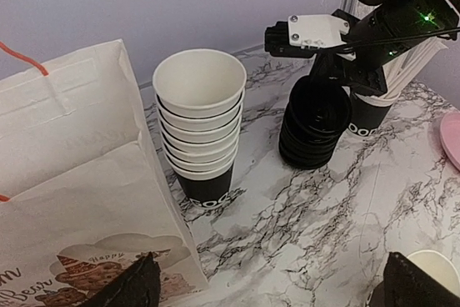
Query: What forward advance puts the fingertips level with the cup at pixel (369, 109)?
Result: 35.3 cm
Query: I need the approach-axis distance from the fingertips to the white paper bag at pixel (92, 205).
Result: 2.8 cm
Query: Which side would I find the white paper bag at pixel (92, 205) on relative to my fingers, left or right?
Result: left
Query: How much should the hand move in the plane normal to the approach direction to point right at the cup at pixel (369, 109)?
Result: 16.4 cm right and 7.1 cm down
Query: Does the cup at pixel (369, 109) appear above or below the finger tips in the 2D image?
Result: above
